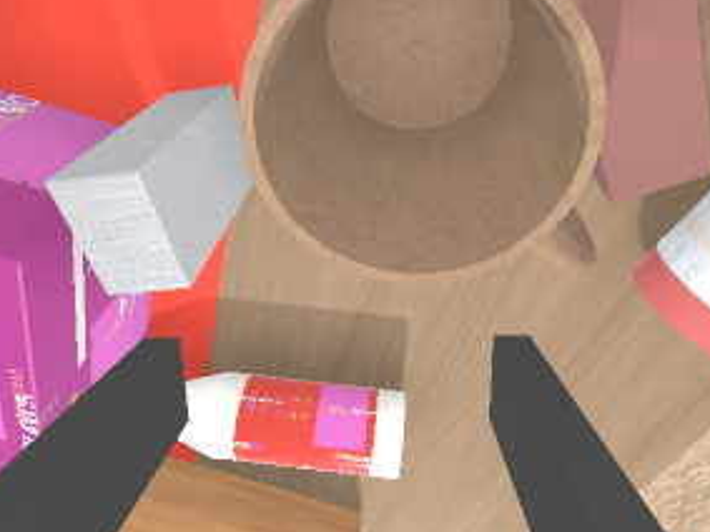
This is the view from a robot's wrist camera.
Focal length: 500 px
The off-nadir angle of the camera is 37°.
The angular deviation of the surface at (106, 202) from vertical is 90°.
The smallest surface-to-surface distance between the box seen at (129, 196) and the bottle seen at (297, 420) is 113 millimetres.
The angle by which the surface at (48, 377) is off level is 90°.
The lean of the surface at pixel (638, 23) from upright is 90°.
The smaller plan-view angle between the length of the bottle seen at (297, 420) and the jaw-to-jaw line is 6°.
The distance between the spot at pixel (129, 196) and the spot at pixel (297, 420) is 166 millimetres.
